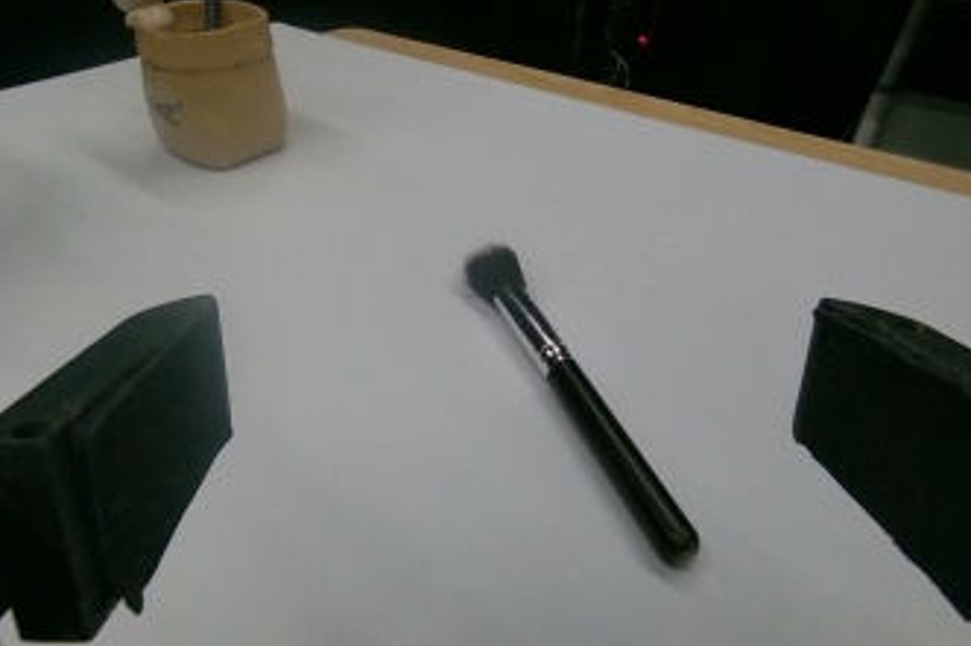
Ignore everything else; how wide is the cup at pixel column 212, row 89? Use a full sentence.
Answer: To grasp the cup at pixel column 212, row 89, the gripper must open about 3.0 inches.
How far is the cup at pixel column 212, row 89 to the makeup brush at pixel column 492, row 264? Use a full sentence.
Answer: distance from the cup at pixel column 212, row 89 to the makeup brush at pixel column 492, row 264 is roughly 7.7 inches
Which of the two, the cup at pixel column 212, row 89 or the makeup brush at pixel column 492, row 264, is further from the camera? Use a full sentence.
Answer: Of the cup at pixel column 212, row 89 and the makeup brush at pixel column 492, row 264, the more distant from the viewpoint is the cup.
